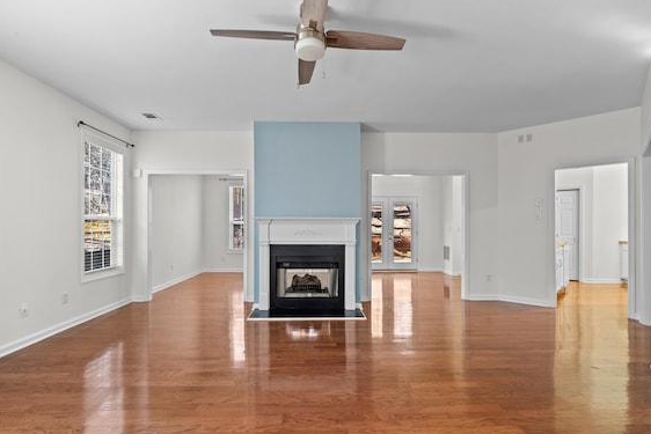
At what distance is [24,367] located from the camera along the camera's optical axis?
2900mm

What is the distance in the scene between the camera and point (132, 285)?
5.51 m

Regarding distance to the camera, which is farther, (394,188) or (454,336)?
(394,188)

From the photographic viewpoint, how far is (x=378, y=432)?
6.69 ft

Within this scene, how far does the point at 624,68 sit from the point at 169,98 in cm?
451

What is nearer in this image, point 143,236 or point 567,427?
point 567,427

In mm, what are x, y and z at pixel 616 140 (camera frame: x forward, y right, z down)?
(4849, 3659, -957)

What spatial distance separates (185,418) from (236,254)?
6.78 metres

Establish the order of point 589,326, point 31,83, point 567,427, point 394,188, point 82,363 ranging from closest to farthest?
point 567,427
point 82,363
point 31,83
point 589,326
point 394,188

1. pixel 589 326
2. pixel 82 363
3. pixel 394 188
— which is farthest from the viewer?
pixel 394 188

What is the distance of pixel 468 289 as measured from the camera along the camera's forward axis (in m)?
5.78

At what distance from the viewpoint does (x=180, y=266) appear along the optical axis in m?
7.47

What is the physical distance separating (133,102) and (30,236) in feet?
5.91

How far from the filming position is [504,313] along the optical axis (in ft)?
16.2

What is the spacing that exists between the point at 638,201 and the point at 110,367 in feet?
19.8

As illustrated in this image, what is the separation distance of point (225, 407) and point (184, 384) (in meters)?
0.51

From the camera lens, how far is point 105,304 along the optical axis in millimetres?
4814

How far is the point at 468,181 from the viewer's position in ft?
19.2

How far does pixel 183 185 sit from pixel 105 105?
3341 millimetres

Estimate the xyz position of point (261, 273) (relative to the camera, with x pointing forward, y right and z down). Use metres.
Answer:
(4.94, -0.86, 0.76)

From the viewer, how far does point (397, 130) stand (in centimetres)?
561

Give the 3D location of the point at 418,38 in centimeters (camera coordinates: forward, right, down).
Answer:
(292, 71, -137)

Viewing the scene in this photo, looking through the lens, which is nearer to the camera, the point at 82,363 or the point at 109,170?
the point at 82,363
